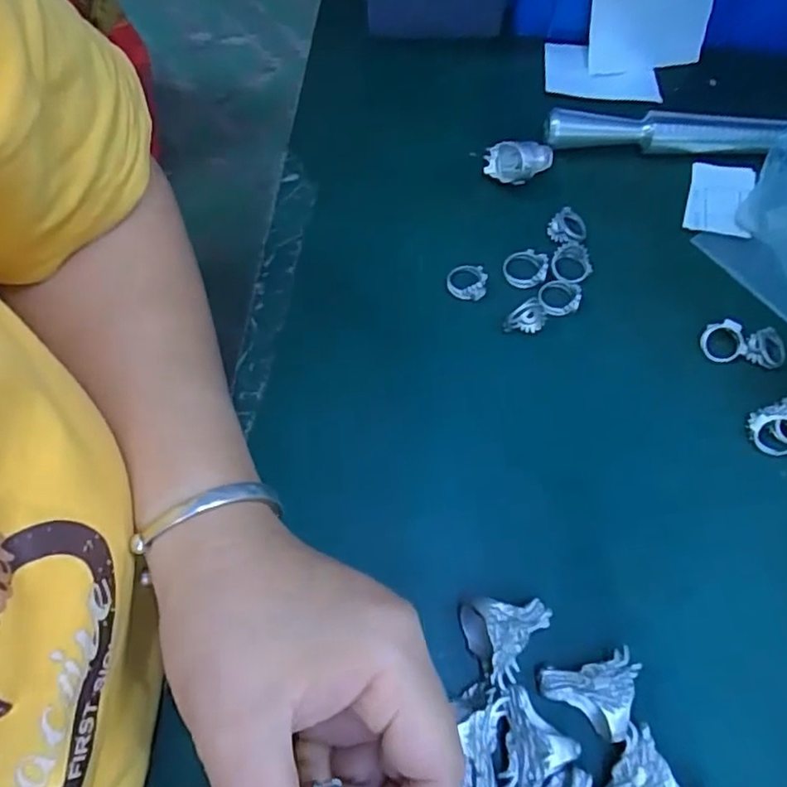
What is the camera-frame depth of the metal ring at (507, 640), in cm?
25.8
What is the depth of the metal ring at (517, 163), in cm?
36.2
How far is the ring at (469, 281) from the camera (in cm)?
33.9
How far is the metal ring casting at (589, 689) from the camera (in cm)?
25.0
